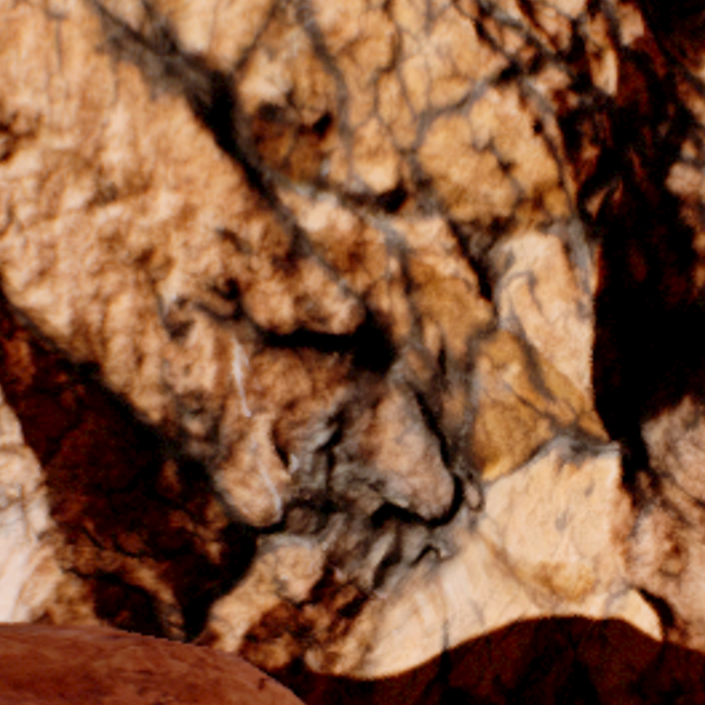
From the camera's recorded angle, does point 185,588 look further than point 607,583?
Yes

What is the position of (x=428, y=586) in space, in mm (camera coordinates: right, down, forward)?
(1372, 4275, 15173)

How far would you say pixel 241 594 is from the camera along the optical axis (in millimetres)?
15407

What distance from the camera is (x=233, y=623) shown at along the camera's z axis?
48.7 feet

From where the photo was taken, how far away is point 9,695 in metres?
4.75

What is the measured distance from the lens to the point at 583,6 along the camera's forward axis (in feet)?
46.6

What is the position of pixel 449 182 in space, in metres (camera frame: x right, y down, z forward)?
(1.64, -2.53, 14.21)

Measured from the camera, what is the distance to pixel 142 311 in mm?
17062

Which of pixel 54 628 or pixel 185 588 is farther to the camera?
pixel 185 588

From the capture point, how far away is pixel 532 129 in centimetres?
1340

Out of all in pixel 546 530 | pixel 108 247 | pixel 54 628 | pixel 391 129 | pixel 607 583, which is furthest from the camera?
pixel 108 247

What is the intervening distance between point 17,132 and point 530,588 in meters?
12.0

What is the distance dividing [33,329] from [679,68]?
1221 cm

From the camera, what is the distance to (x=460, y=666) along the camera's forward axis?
12.9m

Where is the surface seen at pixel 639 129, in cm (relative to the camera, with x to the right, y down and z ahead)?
(454, -340, 1370)

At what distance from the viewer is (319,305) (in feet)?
51.7

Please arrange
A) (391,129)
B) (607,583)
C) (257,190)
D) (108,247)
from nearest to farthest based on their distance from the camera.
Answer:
(607,583)
(391,129)
(257,190)
(108,247)

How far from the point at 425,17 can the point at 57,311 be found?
27.9 ft

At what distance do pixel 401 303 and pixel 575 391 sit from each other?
3.29m

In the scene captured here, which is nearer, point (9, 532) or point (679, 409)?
point (679, 409)

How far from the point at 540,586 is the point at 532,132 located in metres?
6.91

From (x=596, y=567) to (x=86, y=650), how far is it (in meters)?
8.23

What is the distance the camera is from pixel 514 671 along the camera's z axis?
12.3m
